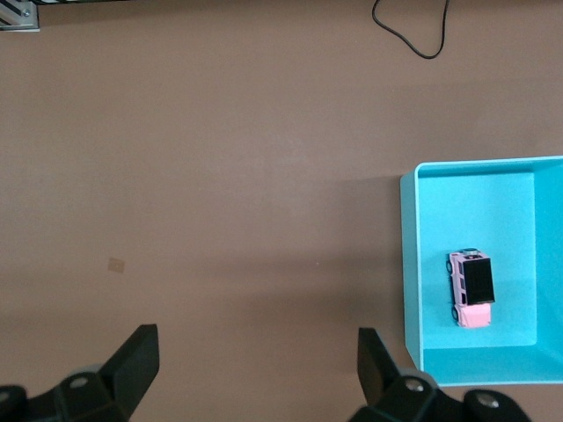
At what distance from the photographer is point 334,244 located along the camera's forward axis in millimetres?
575

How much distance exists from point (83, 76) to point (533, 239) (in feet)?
2.67

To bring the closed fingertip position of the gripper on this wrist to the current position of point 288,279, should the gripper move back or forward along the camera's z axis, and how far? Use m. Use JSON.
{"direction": "forward", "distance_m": 0.416}

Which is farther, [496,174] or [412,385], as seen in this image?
[496,174]

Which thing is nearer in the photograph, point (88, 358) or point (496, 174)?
point (496, 174)

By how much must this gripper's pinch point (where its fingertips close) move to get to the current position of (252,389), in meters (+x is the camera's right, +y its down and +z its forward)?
(-0.043, 0.248, 0.425)

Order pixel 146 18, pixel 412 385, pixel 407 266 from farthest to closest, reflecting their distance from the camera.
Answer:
pixel 146 18, pixel 407 266, pixel 412 385

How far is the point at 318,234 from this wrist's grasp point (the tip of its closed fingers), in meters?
0.42

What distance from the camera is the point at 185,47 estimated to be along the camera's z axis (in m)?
0.57

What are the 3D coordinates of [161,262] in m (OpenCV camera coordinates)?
(-0.212, 0.087, 0.589)

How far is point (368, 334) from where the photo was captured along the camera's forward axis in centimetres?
14.0

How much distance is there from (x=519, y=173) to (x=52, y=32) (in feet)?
2.72

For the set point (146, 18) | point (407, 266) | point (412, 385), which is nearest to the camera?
point (412, 385)

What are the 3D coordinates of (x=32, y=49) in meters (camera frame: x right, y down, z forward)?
(-0.436, -0.283, 0.587)

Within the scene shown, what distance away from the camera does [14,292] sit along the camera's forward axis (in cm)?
60.2

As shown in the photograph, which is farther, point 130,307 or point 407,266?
point 130,307

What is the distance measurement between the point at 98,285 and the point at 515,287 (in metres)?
0.71

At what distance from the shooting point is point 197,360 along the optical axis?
0.59 meters

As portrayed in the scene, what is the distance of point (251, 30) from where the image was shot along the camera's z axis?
1.867 feet

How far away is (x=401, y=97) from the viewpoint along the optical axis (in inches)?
22.14

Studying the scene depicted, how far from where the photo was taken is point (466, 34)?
0.55 metres

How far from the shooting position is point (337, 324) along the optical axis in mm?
579

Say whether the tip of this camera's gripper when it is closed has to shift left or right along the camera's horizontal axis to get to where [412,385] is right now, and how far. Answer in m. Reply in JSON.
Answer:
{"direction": "right", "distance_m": 0.050}

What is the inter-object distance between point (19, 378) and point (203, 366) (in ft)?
1.10

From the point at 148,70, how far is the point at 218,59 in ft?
0.40

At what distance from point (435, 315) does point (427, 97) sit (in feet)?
1.20

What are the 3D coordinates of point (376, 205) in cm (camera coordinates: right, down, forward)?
(15.5, -1.2, 57.0)
